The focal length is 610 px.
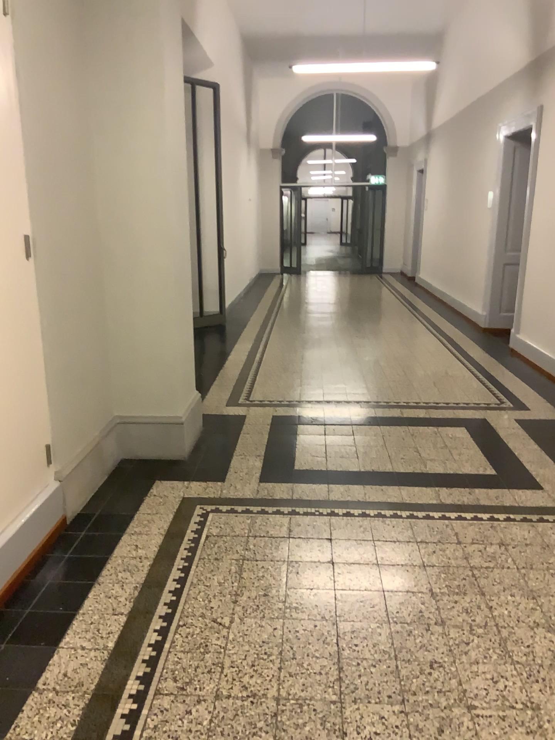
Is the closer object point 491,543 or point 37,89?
point 37,89

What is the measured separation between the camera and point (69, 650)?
2.17 metres

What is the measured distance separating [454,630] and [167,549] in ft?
4.24

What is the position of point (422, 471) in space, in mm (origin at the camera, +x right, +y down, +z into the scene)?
(876, 657, 3680)

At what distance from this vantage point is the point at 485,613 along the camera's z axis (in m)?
2.39

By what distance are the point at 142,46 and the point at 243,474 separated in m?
2.47

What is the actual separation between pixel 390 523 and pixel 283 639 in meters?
1.02

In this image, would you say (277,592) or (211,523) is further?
(211,523)

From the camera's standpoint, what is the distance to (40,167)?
2.73 meters

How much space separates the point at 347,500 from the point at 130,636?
143 centimetres

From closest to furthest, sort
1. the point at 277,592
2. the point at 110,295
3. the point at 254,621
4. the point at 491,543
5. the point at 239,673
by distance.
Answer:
1. the point at 239,673
2. the point at 254,621
3. the point at 277,592
4. the point at 491,543
5. the point at 110,295

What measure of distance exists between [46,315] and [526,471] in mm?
2834

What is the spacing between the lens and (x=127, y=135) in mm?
3467

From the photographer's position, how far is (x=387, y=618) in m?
2.35

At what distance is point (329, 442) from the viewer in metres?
4.14

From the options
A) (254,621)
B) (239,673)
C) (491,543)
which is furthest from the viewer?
(491,543)

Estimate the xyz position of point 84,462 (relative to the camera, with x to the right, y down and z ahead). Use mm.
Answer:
(-1039, 543, 3305)

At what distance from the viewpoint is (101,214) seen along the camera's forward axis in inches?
140

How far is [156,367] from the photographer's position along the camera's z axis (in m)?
3.79

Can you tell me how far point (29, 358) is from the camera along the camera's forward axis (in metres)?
2.74

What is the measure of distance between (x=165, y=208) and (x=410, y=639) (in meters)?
2.57

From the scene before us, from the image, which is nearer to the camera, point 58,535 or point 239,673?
point 239,673

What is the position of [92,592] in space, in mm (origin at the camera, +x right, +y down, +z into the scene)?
(-750, 941, 2498)
